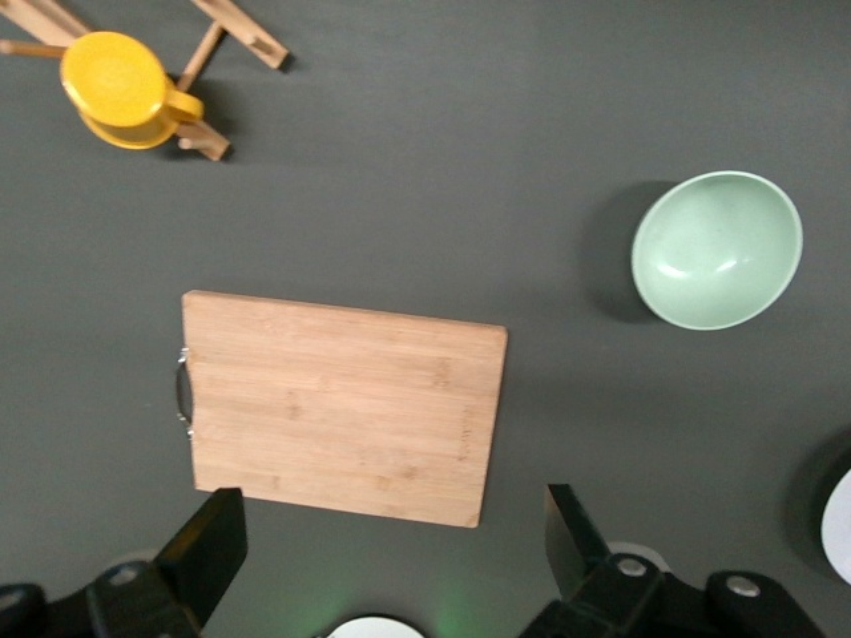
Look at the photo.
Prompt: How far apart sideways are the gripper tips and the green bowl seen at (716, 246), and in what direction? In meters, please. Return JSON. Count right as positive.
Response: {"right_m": 0.270}

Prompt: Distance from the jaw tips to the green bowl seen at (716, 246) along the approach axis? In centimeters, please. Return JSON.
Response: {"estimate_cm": 31.1}

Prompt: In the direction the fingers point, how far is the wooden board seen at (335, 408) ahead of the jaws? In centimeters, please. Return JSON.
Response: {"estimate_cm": 37.9}

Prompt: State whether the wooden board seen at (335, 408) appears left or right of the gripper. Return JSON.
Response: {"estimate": "left"}

